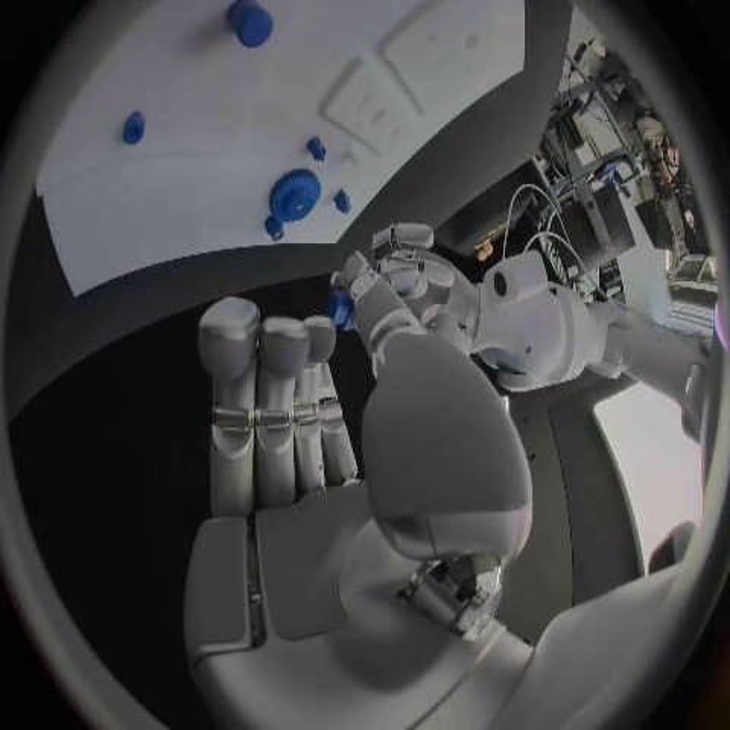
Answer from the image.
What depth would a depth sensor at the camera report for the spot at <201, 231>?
Its depth is about 15 cm.
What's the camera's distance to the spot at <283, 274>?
Around 35 cm.
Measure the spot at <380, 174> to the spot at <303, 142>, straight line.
About 13 cm, straight-line.
